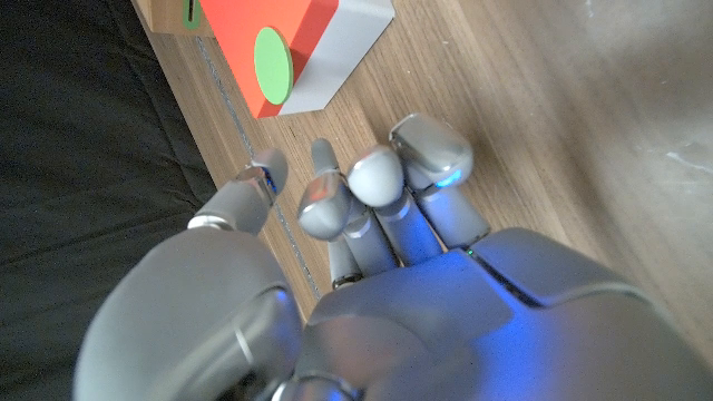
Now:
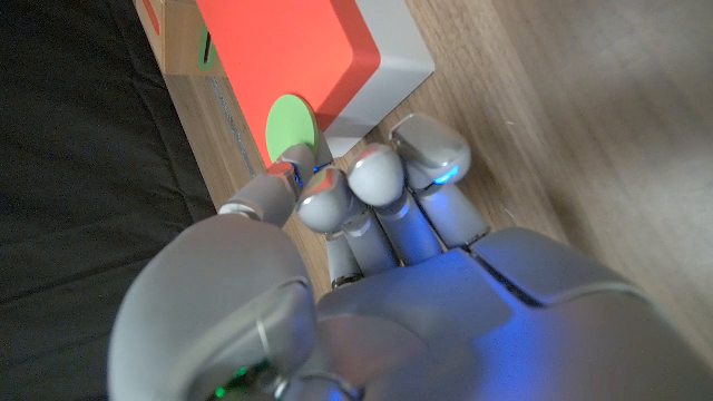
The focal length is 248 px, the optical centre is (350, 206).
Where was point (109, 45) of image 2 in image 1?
[97, 16]
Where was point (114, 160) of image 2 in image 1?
[110, 130]
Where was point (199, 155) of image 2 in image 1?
[192, 124]
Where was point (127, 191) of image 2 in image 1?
[125, 159]
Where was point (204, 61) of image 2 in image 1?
[189, 19]
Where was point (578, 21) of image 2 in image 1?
out of view
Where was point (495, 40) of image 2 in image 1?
out of view
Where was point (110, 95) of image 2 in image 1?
[102, 66]
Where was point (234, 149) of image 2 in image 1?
[224, 112]
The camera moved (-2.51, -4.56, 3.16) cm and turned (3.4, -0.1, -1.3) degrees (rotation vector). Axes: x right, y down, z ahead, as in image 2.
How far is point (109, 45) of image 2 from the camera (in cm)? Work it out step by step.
Same point in image 1: (97, 16)
Lens distortion: small, but non-square pixels can throw off triangulation
Depth ≈ 61.0 cm
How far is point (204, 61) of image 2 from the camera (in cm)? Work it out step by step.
Same point in image 1: (189, 19)
Lens distortion: small, but non-square pixels can throw off triangulation
Depth ≈ 31.1 cm
